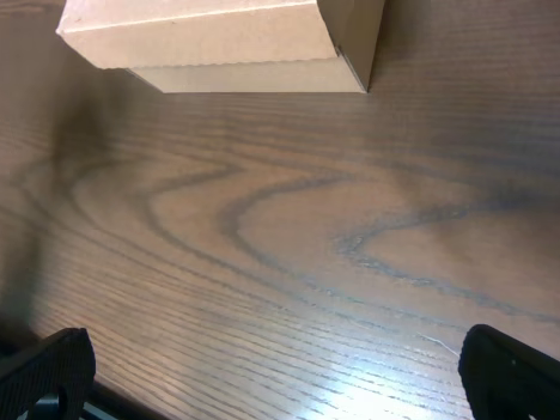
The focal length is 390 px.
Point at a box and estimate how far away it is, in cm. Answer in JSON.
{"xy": [196, 46], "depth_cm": 23.4}
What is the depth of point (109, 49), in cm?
27.0
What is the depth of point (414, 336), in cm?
22.9
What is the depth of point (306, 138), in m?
0.28
